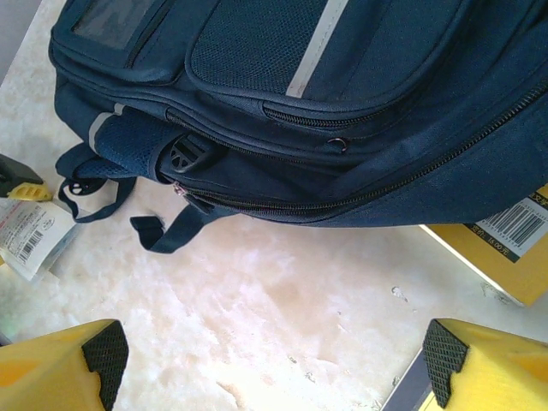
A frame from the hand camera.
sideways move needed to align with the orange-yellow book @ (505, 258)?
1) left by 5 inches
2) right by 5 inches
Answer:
2
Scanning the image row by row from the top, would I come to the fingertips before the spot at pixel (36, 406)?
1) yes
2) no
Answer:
1
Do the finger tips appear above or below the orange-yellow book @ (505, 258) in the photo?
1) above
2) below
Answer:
2
